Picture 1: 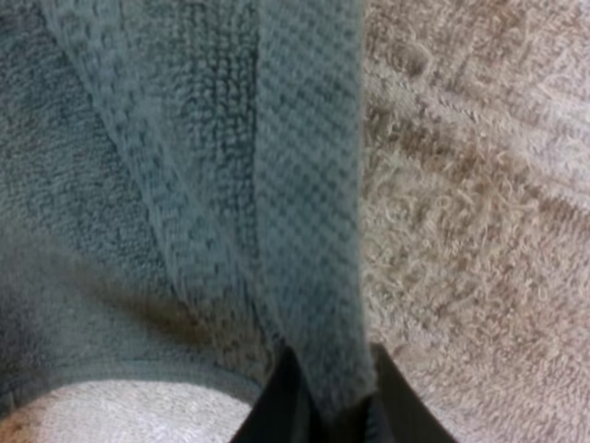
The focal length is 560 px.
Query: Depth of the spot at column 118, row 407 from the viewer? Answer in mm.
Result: 190 mm or so.
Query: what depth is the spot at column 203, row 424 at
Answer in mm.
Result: The spot at column 203, row 424 sits about 193 mm away.
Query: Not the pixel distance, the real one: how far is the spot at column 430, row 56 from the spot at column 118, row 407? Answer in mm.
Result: I get 150 mm.
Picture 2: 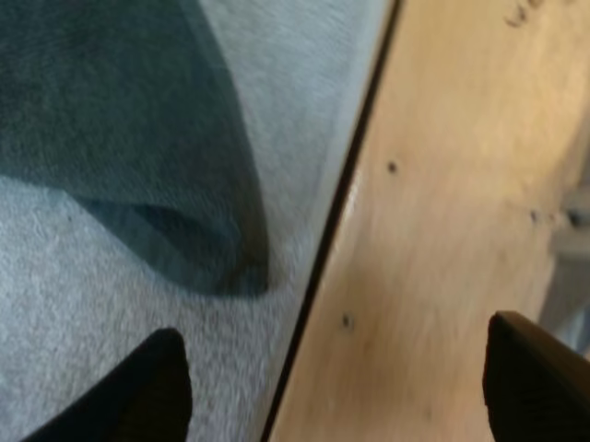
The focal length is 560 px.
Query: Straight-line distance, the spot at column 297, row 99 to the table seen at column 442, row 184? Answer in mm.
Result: Best guess: 62 mm.
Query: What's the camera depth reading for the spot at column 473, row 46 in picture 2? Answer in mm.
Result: Looks like 212 mm.
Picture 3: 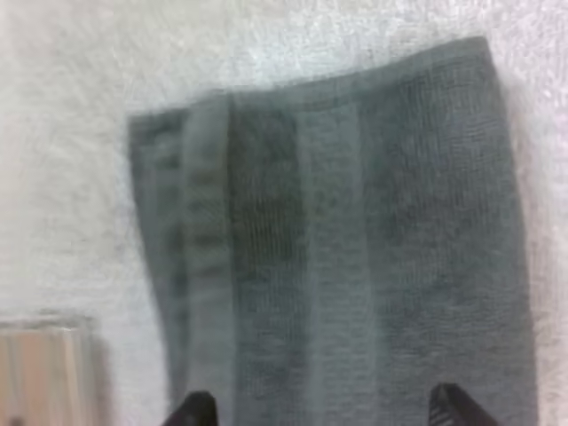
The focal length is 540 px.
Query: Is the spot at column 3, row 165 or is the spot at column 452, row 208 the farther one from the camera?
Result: That would be the spot at column 3, row 165.
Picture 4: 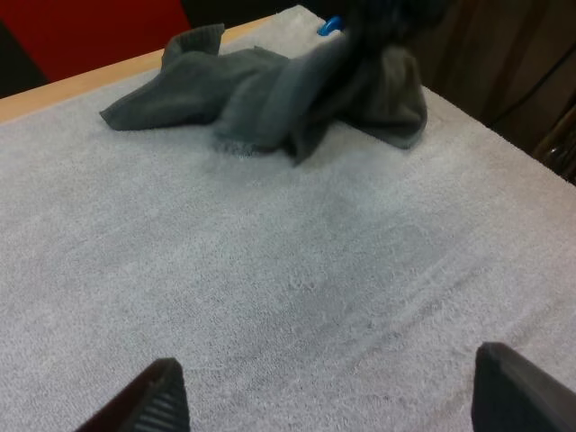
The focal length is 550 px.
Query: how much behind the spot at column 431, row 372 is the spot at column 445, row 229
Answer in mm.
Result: 104 mm, approximately.
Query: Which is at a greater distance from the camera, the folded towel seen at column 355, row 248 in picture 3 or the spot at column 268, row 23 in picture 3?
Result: It's the spot at column 268, row 23 in picture 3.
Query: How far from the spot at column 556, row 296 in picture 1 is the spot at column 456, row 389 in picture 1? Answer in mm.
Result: Around 46 mm.
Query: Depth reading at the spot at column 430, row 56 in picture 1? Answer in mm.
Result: Maybe 165 mm.
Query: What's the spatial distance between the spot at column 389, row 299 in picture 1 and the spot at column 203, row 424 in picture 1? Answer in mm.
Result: ~77 mm
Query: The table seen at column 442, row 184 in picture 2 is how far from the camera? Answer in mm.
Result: Approximately 209 mm.
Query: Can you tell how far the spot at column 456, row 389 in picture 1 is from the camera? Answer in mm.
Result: Approximately 195 mm.
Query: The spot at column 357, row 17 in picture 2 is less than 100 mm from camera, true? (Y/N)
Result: N
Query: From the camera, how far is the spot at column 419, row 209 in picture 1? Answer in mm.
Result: The camera is 178 mm from the spot at column 419, row 209 in picture 1.
